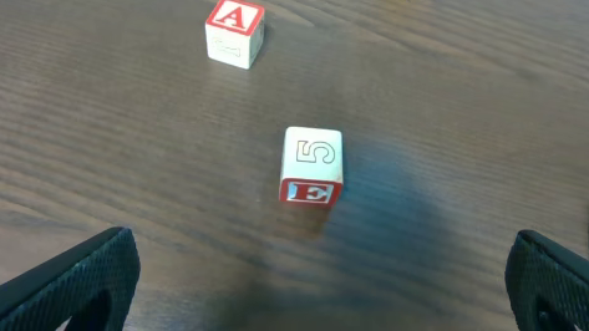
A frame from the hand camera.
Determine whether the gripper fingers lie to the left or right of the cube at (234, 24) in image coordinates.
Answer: right
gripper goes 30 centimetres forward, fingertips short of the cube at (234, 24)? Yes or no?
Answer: no
